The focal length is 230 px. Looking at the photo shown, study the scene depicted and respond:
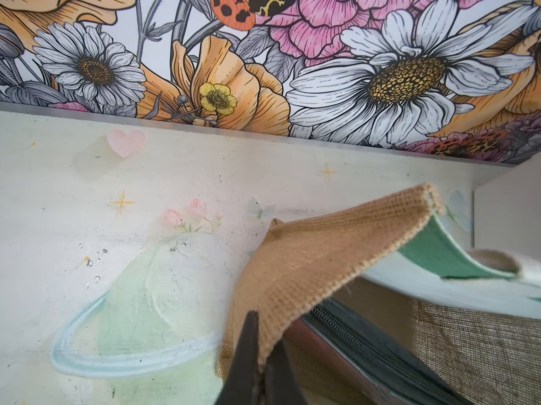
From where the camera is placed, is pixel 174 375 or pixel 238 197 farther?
pixel 238 197

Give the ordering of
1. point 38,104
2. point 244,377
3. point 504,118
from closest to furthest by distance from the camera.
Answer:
point 244,377 < point 38,104 < point 504,118

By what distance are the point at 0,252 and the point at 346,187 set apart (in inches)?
18.85

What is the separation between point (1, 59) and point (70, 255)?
0.859 feet

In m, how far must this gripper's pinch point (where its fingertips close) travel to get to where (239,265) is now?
0.23

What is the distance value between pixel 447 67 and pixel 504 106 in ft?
0.54

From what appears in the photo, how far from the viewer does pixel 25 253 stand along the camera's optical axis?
26.1 cm

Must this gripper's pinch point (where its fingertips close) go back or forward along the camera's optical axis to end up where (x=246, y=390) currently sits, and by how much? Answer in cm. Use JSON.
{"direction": "back", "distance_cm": 3.6}

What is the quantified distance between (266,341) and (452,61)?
1.379 feet

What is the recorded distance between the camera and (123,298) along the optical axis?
0.27 m

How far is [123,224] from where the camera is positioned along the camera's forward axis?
0.30m

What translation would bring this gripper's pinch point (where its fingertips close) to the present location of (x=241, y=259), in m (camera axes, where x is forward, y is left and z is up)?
(0.222, 0.038, -0.026)

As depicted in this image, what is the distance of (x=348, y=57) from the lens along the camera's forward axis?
1.020ft

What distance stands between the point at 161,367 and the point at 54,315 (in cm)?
13.1

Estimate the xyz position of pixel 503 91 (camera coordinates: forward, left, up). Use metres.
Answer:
(0.370, -0.372, 0.166)

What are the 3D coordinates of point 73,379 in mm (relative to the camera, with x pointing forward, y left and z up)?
(233, 204, -172)

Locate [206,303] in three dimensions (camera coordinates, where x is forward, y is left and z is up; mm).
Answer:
(287, 82, -119)

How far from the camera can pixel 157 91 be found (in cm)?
34.1

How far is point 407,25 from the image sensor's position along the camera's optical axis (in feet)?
0.91

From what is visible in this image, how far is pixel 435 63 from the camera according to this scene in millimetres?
322

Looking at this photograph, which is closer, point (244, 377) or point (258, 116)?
point (244, 377)

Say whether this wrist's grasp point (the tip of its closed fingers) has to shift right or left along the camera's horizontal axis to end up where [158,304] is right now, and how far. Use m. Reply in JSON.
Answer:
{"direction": "left", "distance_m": 0.133}

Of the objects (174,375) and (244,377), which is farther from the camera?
(174,375)

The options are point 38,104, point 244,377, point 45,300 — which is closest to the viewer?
point 244,377

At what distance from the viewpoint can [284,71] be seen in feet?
1.07

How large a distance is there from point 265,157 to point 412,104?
0.26 metres

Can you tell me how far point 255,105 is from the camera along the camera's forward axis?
0.37 meters
